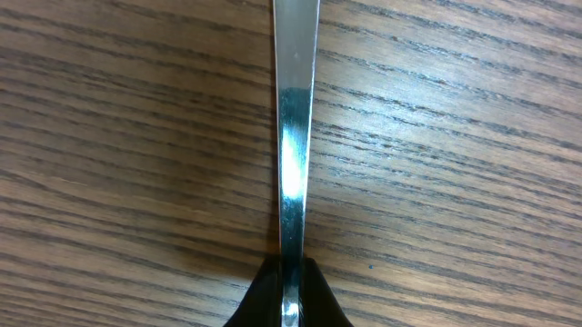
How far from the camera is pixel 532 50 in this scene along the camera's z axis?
0.08 metres

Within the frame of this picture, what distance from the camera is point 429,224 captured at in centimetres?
9.4

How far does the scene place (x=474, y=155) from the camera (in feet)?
0.29

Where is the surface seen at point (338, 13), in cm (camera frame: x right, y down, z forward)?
(1.3, -4.2, 8.1)

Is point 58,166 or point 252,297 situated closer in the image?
point 252,297

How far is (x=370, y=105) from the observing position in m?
0.09

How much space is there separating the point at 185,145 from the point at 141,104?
17 millimetres

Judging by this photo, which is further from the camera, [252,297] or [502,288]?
[502,288]

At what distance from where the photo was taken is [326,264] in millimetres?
97

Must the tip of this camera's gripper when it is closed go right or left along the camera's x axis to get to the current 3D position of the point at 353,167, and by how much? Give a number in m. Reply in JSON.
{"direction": "right", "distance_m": 0.020}

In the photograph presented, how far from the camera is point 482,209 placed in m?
0.09

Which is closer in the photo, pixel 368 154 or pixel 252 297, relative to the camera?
pixel 252 297

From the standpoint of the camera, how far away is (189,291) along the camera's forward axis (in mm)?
98

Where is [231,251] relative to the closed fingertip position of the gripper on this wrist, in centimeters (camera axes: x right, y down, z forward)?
(-1.9, -0.6, 0.0)

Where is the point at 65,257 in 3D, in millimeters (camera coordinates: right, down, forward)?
(-74, 30, 96)

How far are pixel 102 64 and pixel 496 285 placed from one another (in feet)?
0.47

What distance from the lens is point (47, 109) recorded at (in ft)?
0.28

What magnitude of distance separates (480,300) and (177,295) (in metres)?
0.10

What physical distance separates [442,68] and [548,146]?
1.65 inches

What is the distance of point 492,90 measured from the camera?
0.09 meters

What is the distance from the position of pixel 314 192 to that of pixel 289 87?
0.106ft

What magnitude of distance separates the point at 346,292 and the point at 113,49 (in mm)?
103

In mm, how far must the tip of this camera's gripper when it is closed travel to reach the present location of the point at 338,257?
17

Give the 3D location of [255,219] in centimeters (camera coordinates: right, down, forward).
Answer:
(-1.1, 1.7, 9.3)
